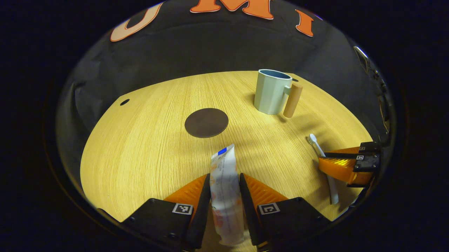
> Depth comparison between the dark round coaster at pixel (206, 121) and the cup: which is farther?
the dark round coaster
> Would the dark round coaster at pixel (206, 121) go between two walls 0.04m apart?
no
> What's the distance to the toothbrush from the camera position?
It's about 0.176m away.
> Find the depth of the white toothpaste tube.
0.107m or so.
